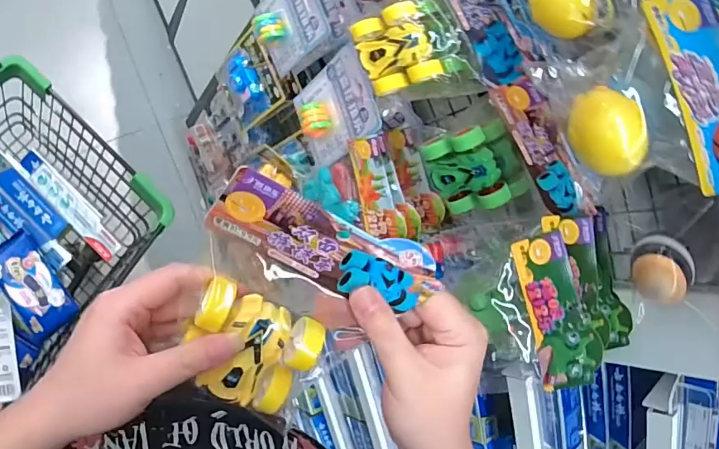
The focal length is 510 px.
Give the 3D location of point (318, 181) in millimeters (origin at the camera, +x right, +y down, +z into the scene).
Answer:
(-49, -52, 628)

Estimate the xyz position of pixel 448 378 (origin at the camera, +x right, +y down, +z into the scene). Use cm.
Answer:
(5.6, 8.9, 29.3)

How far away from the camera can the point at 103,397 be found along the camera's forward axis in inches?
10.09

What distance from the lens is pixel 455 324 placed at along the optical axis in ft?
0.971

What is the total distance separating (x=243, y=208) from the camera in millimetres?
258

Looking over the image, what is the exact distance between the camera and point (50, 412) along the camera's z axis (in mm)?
240

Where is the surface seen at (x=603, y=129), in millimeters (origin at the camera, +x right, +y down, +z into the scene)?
(161, -67, 303)

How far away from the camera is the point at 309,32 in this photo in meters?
0.565

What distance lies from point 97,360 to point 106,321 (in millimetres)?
24

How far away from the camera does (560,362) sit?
40.4 centimetres

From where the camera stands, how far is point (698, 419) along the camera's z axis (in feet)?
1.356

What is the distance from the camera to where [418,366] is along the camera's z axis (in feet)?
0.960

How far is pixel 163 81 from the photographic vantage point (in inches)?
56.71
